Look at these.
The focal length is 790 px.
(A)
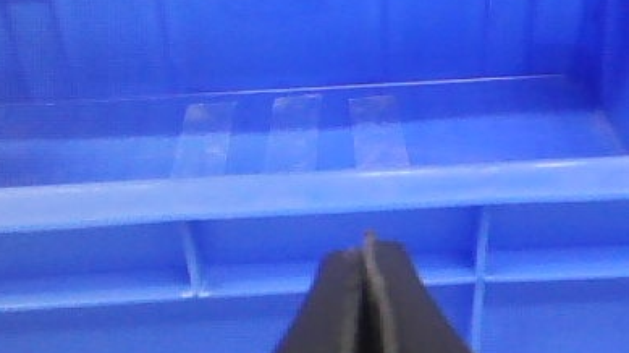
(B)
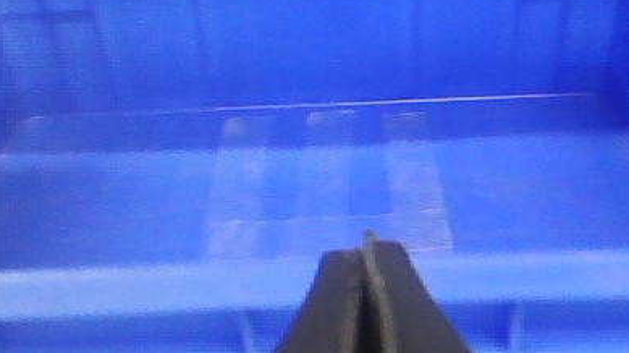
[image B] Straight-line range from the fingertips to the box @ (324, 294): 22 mm.
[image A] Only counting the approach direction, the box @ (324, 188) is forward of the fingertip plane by 60 mm.
